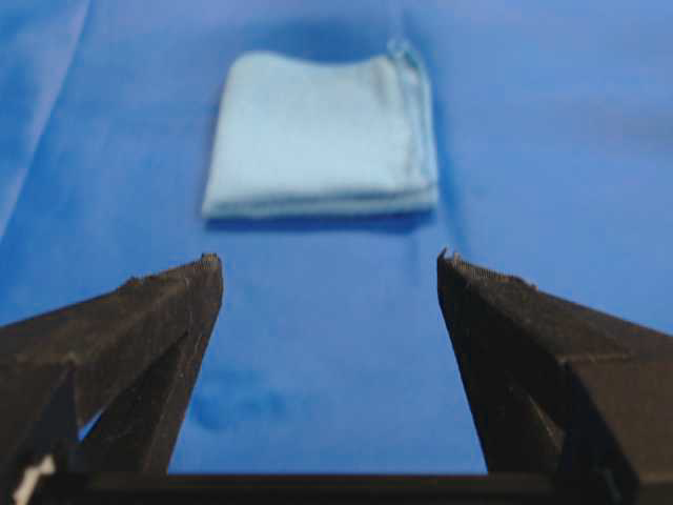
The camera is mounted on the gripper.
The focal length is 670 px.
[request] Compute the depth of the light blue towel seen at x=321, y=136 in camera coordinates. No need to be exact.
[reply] approximately 44 centimeters
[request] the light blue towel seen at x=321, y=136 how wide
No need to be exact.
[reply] approximately 15 centimeters
